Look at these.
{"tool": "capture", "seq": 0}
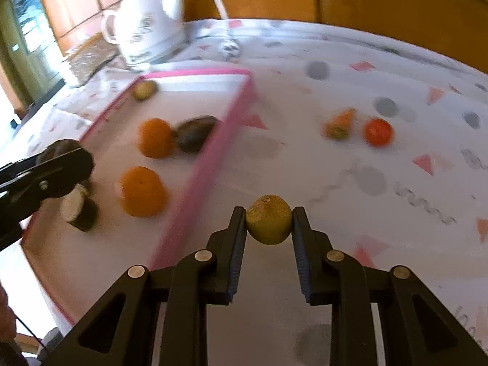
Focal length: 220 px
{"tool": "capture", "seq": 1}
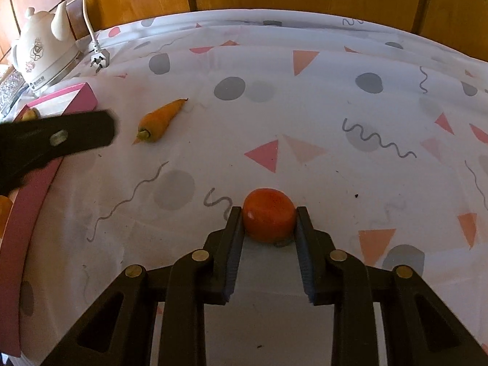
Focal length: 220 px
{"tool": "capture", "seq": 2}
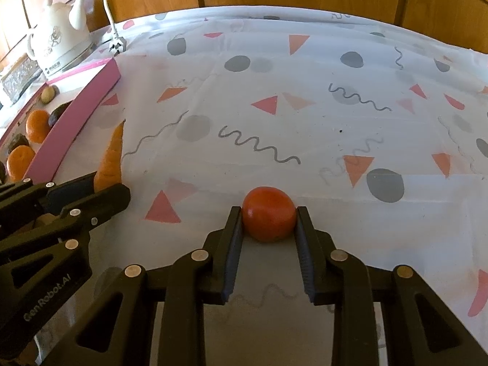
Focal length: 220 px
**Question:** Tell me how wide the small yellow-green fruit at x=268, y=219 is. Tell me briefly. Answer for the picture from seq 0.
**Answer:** 2.6 cm or so.

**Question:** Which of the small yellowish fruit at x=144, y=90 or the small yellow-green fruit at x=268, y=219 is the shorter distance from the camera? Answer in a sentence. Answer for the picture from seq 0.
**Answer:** The small yellow-green fruit is nearer the lens.

